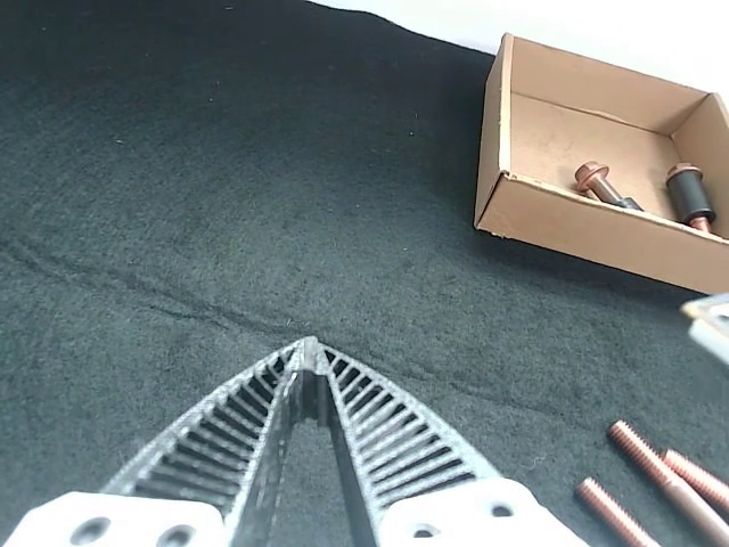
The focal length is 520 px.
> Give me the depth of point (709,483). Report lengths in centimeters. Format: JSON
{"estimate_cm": 20.1}
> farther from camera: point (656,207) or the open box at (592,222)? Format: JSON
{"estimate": "point (656,207)"}
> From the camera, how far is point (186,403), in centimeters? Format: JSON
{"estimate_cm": 18.9}
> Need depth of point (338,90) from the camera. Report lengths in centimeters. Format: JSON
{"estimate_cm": 32.6}
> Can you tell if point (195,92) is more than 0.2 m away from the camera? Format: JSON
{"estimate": true}
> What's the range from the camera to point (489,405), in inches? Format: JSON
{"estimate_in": 8.4}
